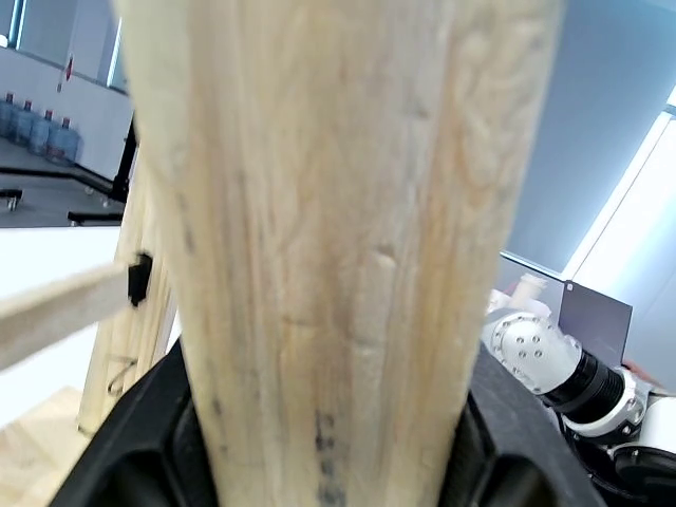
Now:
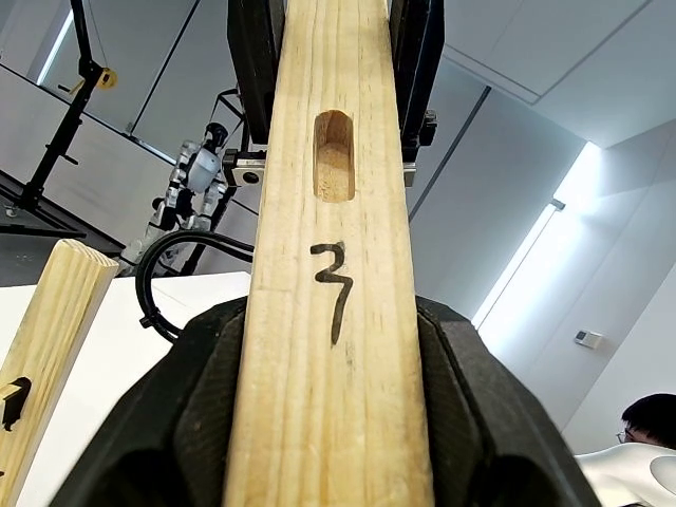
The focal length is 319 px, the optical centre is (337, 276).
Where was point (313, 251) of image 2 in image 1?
moved
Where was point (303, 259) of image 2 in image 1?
moved
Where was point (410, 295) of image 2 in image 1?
moved
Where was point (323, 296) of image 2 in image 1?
moved
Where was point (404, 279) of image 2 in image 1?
moved
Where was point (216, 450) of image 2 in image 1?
on the gripper
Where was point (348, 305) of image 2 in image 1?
moved
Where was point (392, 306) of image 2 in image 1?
moved
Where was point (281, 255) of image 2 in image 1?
moved
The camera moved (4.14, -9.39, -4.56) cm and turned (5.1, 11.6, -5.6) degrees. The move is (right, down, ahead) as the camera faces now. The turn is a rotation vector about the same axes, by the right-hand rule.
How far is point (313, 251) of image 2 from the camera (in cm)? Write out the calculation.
In image 1: it moved, so can't triangulate
Depth by eye ≈ 7.8 cm
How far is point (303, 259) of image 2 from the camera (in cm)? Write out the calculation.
In image 1: it moved, so can't triangulate
Depth by eye ≈ 7.7 cm
